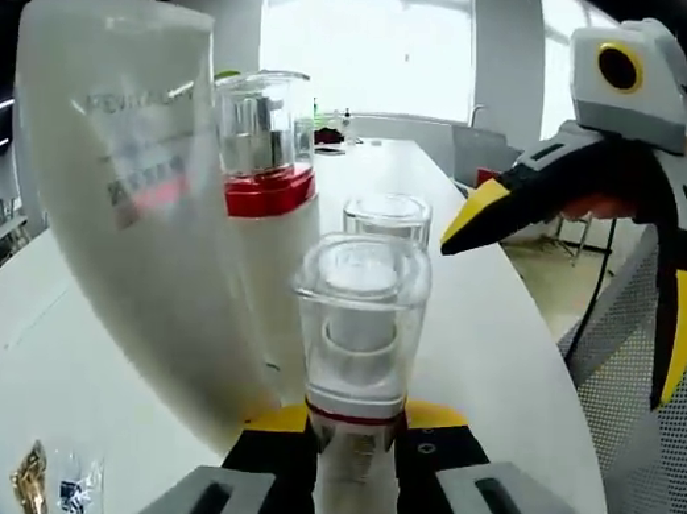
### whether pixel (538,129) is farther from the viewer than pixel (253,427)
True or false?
True

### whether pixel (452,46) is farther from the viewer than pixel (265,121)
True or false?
True

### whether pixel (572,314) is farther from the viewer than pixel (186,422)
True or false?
True

